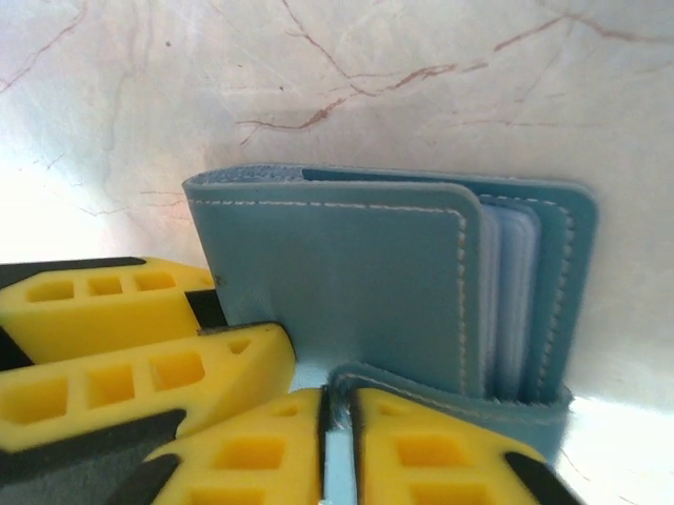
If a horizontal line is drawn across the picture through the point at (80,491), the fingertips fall above it.
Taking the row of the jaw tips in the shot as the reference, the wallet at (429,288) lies above it.
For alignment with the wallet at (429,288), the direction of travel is right.
